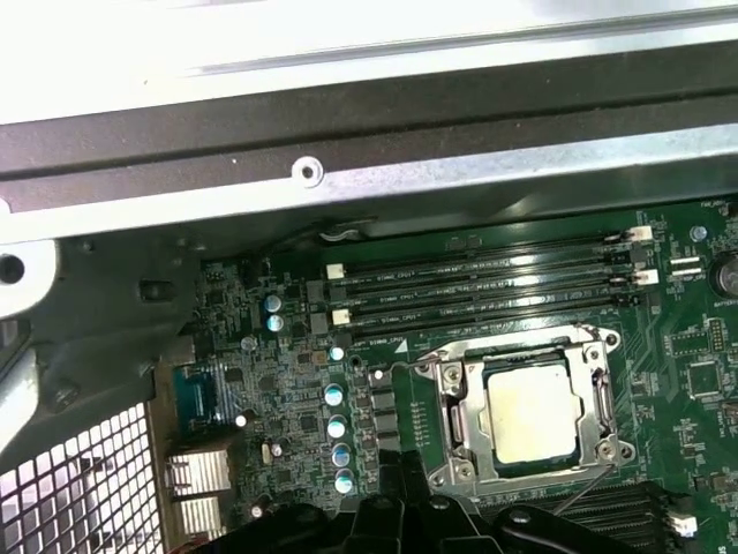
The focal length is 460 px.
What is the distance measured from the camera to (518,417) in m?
0.214

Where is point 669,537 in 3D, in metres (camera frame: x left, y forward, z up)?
(-0.140, 0.211, -0.119)

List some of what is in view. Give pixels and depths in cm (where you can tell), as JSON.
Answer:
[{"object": "thin wire lever", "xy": [586, 489]}, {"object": "cpu", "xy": [534, 417], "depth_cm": 21.4}]

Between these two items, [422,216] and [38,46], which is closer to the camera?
[422,216]

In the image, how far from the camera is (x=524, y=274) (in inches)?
8.75

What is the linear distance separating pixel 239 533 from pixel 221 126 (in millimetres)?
82

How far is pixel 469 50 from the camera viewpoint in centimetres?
24.8

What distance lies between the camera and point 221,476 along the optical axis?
0.189 meters

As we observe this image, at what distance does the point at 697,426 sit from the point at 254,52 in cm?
29.9

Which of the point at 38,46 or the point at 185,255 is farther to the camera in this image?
the point at 38,46

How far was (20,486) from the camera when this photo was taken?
0.113 meters

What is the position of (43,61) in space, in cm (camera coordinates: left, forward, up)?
(17.3, 23.9, 11.7)

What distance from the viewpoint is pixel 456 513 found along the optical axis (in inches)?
4.14

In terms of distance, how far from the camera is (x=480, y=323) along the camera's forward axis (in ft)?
0.724

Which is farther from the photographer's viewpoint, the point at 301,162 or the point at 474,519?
the point at 474,519

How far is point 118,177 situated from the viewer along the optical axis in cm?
7.1

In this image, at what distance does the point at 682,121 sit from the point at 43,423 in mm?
161

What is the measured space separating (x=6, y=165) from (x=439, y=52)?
0.749 ft
